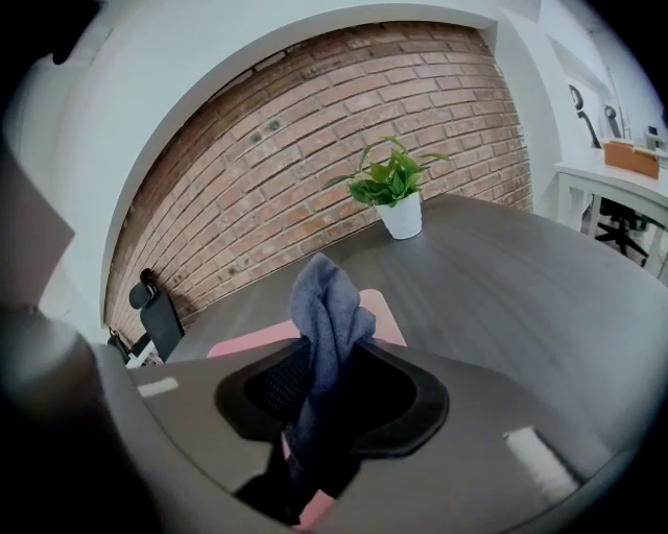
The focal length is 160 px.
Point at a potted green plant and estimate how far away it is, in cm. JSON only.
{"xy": [390, 190], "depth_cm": 31.1}
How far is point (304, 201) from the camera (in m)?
0.498
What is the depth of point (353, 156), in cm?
43.8
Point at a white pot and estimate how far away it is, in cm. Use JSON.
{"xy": [402, 219], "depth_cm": 32.3}
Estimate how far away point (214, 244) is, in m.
0.556
